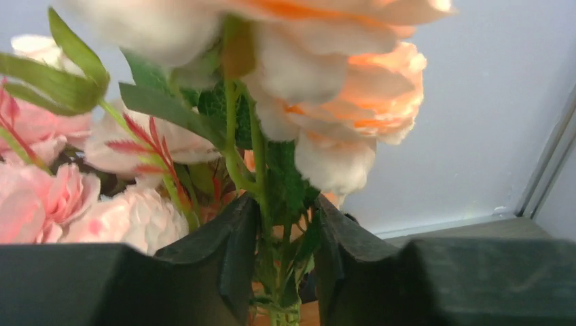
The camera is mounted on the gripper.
Checking: how far is the point at (505, 68) from my camera right now?

Around 488 mm

How far back from the lens is the point at (376, 81)?

Around 81 mm

Find the depth of the point at (22, 24).

Around 365 mm

Say the depth of the point at (447, 102).

Around 507 mm

Work out which of the point at (503, 131) and the point at (301, 199) is closer to the camera.

The point at (301, 199)

Camera distance of the point at (495, 139)?

Around 562 mm

